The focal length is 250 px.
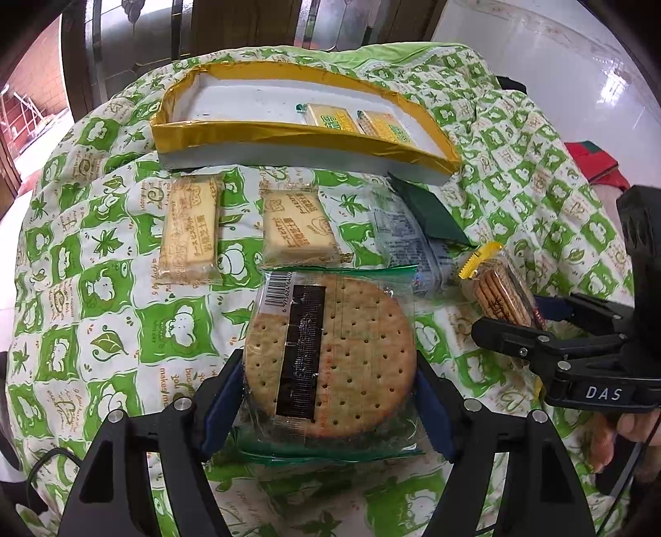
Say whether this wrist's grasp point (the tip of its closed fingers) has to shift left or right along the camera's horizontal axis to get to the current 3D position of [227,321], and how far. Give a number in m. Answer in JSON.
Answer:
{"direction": "left", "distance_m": 0.054}

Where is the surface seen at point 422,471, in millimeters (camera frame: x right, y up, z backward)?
(51, -99, -101)

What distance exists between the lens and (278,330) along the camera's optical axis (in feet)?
0.345

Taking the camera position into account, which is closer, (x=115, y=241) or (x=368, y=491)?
(x=368, y=491)

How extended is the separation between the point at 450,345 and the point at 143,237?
22.3 centimetres

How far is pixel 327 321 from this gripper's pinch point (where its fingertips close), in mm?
30

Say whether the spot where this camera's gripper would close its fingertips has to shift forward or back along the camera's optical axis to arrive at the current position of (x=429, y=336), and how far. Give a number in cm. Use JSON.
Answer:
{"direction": "forward", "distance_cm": 2.0}

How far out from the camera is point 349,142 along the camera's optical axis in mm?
177

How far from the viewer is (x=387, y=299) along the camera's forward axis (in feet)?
0.372

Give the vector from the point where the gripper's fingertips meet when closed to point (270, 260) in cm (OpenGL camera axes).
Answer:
(-3.0, 4.8, -0.4)

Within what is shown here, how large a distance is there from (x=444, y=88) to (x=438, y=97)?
93 millimetres

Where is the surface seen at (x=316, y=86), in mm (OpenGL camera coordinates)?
(-14, 275, -272)

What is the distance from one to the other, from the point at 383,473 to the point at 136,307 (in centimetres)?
16.3

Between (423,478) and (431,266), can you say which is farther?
(431,266)

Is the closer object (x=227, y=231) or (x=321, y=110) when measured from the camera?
(x=227, y=231)

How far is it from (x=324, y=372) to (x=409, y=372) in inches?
1.37

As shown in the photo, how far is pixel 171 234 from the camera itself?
136mm

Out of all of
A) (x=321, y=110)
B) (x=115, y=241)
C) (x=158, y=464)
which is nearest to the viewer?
(x=158, y=464)

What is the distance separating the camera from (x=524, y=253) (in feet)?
0.671

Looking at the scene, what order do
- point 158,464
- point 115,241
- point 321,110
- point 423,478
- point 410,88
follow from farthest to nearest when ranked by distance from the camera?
point 410,88 > point 321,110 > point 115,241 > point 423,478 > point 158,464

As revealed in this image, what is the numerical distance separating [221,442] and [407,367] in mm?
77

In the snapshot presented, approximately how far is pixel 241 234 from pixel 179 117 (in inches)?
6.58

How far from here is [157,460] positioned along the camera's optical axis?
0.078 meters

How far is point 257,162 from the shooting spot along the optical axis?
18.2 centimetres

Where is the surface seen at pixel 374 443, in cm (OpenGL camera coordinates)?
(1.9, -6.4, -8.7)

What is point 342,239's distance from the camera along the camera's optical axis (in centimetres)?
16.9

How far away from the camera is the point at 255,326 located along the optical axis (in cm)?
10.7
